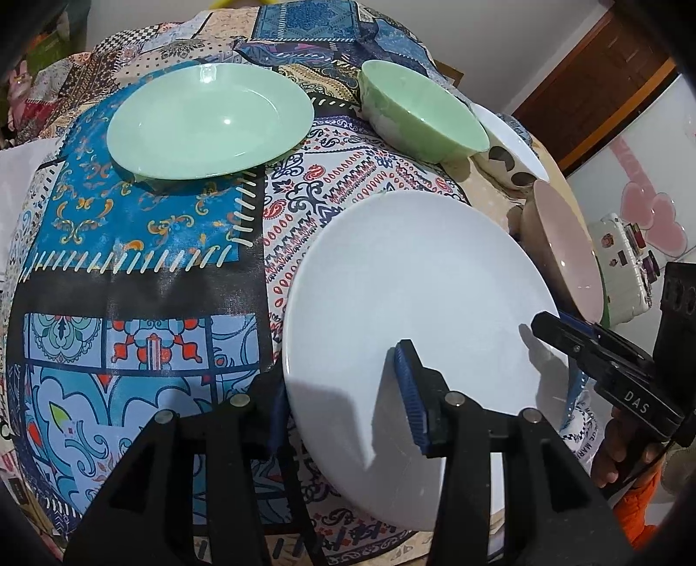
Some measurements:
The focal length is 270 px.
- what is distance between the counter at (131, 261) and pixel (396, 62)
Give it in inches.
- About 21.2 in
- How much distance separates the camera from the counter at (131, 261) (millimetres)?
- About 118 mm
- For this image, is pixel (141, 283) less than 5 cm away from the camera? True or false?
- False
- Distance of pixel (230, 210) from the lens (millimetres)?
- About 152 mm
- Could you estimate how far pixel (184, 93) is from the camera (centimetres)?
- About 17.4 cm
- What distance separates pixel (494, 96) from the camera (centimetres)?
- About 156.4 cm
